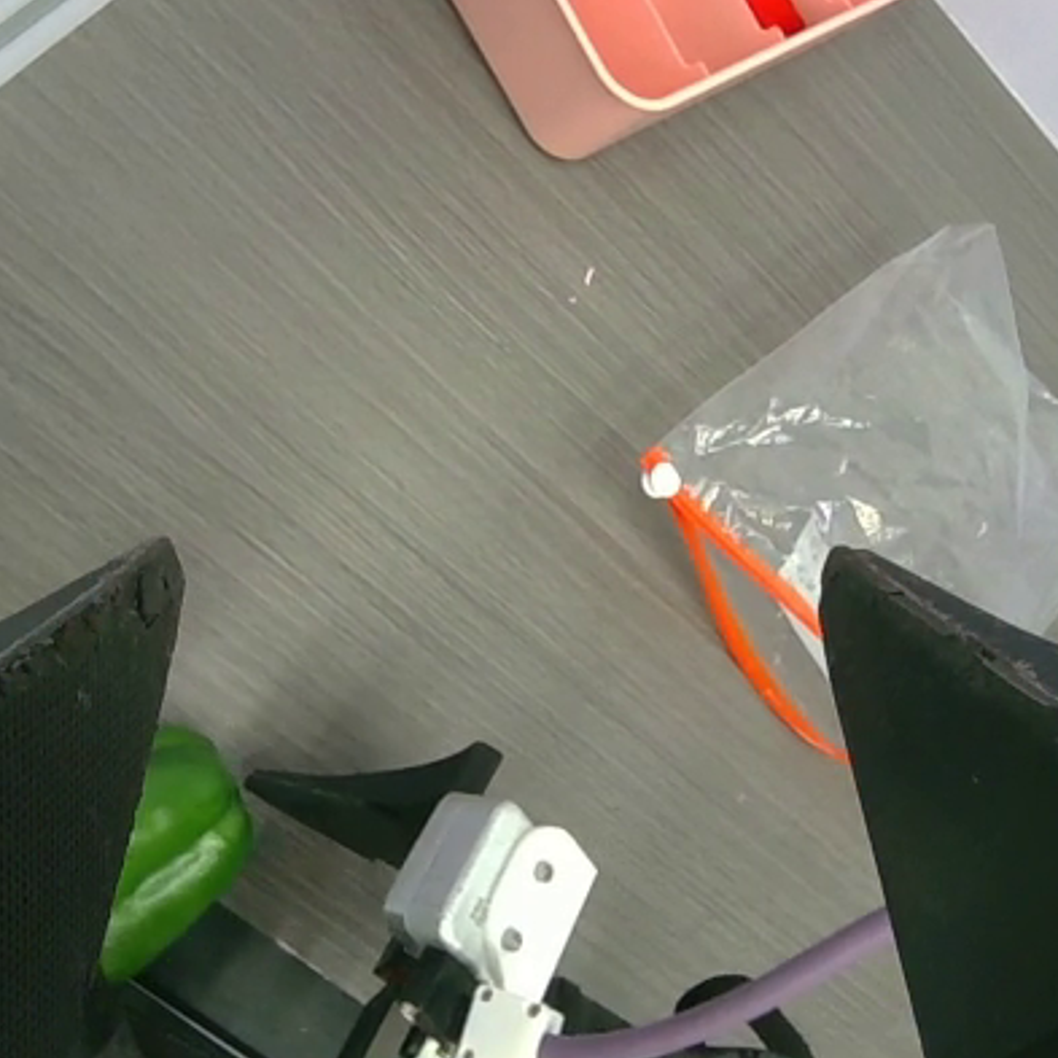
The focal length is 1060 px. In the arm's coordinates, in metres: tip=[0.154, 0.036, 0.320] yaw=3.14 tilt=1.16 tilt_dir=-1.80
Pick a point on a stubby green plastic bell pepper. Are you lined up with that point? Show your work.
Stubby green plastic bell pepper: at (189, 846)
Where the gripper would land, going straight down: (165, 655)
Error right in the picture: about 0.005 m
Error up in the picture: about -0.066 m
Picture right, in the arm's axes = (cos(yaw), sin(yaw)) = (cos(3.14), sin(3.14)) = (-1.000, 0.002)
Picture up, in the arm's axes = (-sin(yaw), cos(yaw)) = (-0.002, -1.000)
Move = error right * picture right + error up * picture up = 0.005 * (-1.000, 0.002) + (-0.066) * (-0.002, -1.000) = (-0.005, 0.066) m
New position = tip + move = (0.154, 0.036) + (-0.005, 0.066) = (0.149, 0.102) m
Length of the move = sqrt((-0.005)^2 + 0.066^2) = 0.066 m
Lined up (within 0.02 m)? 0.066 >= 0.02, so no
